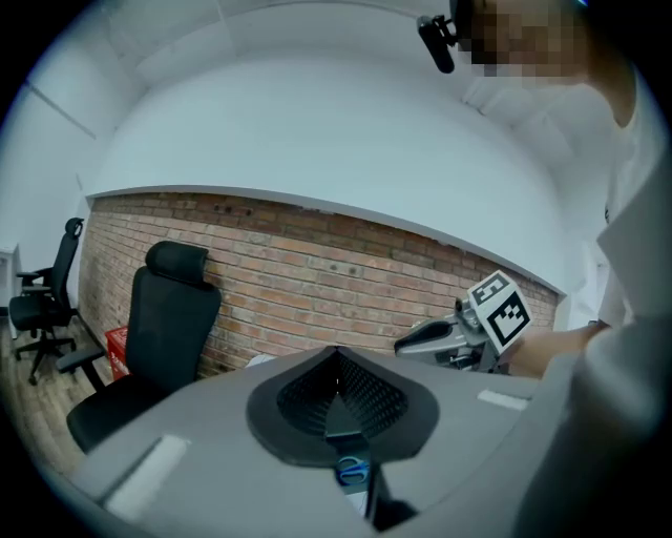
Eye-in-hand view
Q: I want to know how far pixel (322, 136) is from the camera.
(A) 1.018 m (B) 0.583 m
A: B
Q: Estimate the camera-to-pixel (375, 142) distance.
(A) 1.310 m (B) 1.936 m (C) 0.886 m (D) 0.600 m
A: D
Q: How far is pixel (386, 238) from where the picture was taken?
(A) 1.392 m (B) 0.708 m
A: B
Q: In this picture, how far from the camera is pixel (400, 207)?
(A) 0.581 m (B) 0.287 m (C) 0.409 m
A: A
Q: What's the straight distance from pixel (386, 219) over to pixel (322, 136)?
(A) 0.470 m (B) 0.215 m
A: A
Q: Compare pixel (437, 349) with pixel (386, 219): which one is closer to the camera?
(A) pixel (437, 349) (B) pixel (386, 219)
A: A
